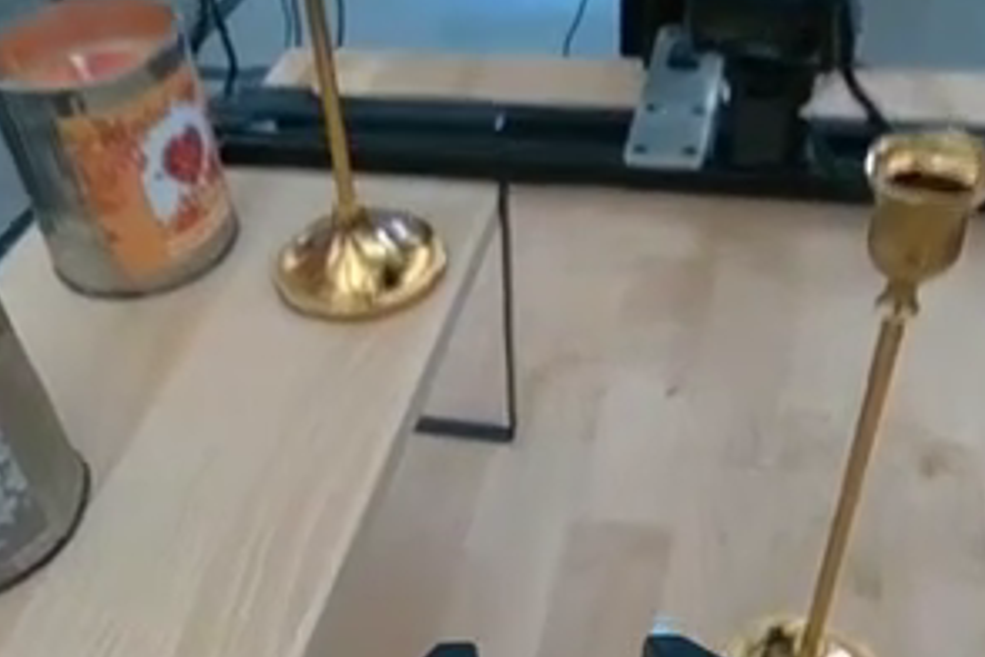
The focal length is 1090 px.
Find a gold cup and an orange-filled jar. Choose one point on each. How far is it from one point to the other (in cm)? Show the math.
Gold cup: pixel (933, 172), depth ≈ 28.0 cm
Orange-filled jar: pixel (85, 68), depth ≈ 38.6 cm
Difference across the image ≈ 26.4 cm
Depth difference = 38.6 − 28.0 = 10.6 cm
Distance = √(difference across the image² + depth difference²) = √(26.4² + 10.6²) = 28.4 cm
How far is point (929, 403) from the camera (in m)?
0.562
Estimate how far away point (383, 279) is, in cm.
41.1
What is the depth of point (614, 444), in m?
0.560
